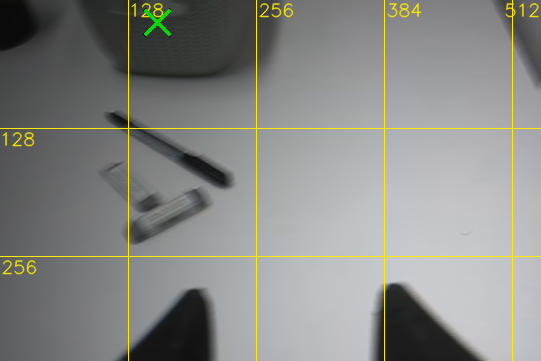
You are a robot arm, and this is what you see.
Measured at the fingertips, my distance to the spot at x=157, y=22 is 16 in.
